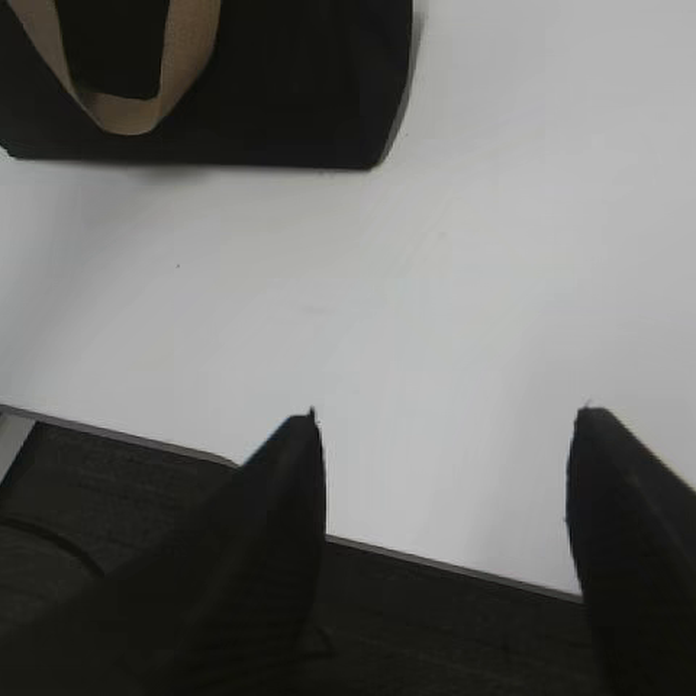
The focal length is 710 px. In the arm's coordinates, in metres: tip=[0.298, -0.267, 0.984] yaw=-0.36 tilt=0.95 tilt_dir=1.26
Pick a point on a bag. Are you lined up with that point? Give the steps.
Bag: at (266, 87)
Where the gripper would land if lowered vertically: (475, 624)
Gap right in the picture ≈ -0.102 m
Gap up in the picture ≈ 0.257 m
Picture right, in the arm's axes = (cos(yaw), sin(yaw)) = (cos(-0.36), sin(-0.36)) = (0.936, -0.352)
Picture up, in the arm's axes = (-sin(yaw), cos(yaw)) = (0.352, 0.936)
Move = gap right × picture right + gap up × picture up = -0.102 × (0.936, -0.352) + 0.257 × (0.352, 0.936) = (-0.005, 0.276) m
New position = tip + move = (0.298, -0.267) + (-0.005, 0.276) = (0.293, 0.009) m
Length of the move = √((-0.005)² + 0.276²) = 0.276 m
Lined up (within 0.02 m)? 0.276 ≥ 0.02, so no
